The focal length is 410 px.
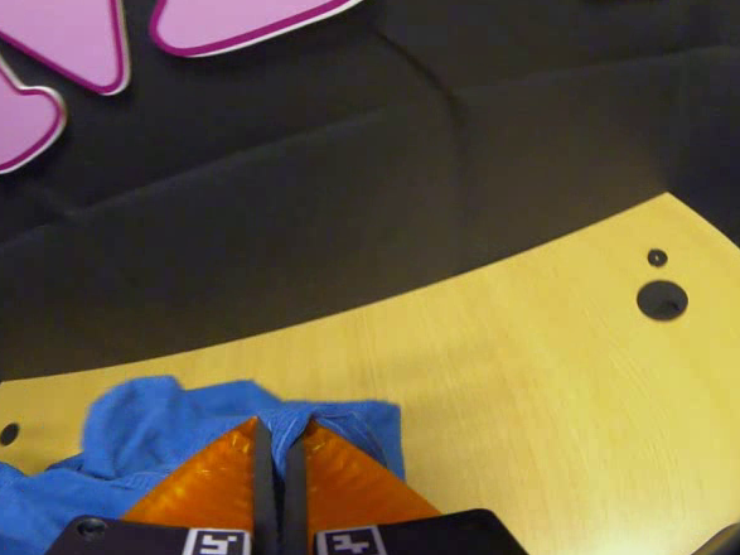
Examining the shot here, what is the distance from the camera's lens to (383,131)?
0.295 metres

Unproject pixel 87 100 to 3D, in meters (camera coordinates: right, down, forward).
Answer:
(-0.195, -0.145, 0.208)

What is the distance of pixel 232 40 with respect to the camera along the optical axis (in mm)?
208

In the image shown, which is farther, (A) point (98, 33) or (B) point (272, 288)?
(B) point (272, 288)

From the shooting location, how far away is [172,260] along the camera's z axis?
344 mm

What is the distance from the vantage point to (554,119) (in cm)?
31.9

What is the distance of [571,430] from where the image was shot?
0.878 feet

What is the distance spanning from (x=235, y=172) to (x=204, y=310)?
196 mm

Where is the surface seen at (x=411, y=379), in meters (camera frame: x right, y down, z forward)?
(0.041, 0.104, 0.356)

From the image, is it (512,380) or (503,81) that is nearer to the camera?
(503,81)

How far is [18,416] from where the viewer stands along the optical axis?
418 millimetres

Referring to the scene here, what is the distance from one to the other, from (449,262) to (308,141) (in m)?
0.223

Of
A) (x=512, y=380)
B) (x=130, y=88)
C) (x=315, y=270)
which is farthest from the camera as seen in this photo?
(x=315, y=270)

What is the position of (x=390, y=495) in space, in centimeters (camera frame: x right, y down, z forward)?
(0.9, 6.3, 9.0)

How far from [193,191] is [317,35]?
0.556ft

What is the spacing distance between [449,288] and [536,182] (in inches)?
6.16

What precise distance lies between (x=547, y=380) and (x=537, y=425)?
1.87 inches

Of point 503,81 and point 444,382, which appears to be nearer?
point 503,81

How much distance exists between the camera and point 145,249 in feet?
1.069

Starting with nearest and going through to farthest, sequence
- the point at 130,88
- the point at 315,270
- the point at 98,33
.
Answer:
the point at 98,33 → the point at 130,88 → the point at 315,270

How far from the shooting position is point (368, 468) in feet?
0.345

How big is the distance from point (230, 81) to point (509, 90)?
22.3 centimetres

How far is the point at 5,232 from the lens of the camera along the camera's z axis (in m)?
0.266
